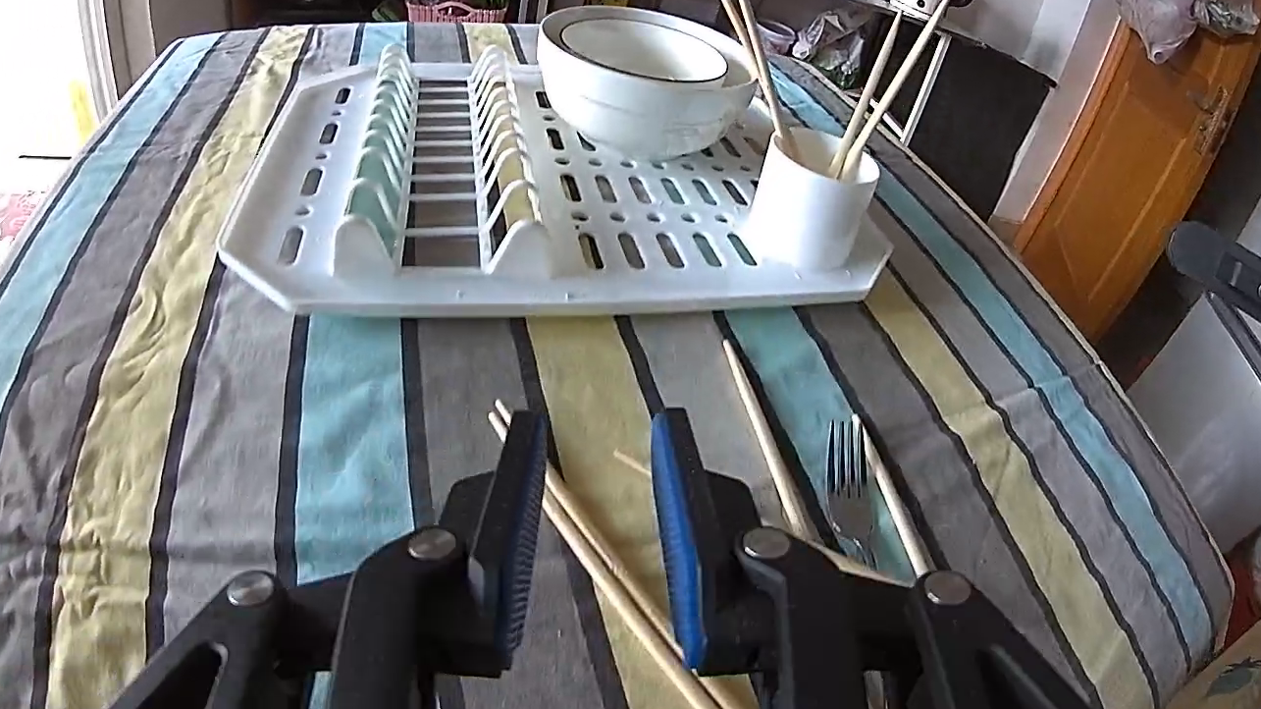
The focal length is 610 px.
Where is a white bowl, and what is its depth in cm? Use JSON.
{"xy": [644, 117], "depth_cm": 35.7}
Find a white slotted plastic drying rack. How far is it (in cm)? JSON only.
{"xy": [404, 188], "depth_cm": 34.0}
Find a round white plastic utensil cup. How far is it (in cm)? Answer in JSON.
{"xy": [802, 223], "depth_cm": 32.3}
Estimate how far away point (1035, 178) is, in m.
1.806
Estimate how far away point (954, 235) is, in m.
0.438
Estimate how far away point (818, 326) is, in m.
0.317
